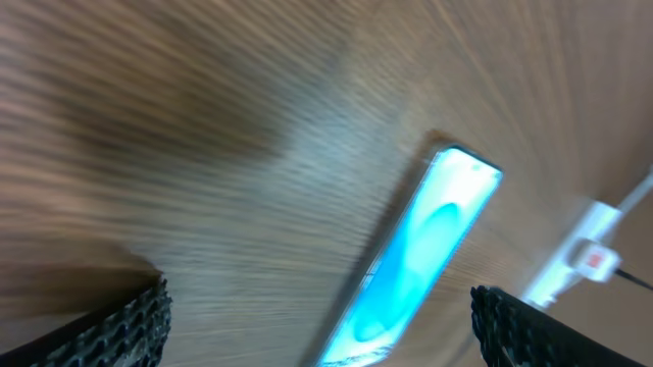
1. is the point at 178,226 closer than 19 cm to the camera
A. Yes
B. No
A
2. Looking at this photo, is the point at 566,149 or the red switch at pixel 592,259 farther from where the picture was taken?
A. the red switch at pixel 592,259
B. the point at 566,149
A
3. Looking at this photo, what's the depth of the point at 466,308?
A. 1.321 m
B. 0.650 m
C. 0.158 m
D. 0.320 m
D
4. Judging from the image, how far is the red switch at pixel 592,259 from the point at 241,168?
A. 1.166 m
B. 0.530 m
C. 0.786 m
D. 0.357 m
B
